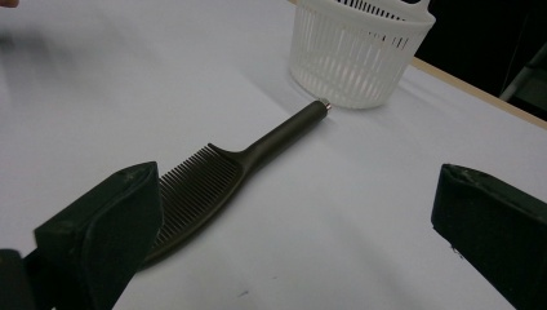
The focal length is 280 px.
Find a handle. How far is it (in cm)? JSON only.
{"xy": [262, 151], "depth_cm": 21.2}
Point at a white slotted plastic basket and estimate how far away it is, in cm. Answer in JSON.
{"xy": [358, 36], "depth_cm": 24.2}
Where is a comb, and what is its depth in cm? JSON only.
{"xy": [200, 185], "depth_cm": 18.8}
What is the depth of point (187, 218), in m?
0.167
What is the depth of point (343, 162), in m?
0.236
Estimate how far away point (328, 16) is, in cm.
24.7
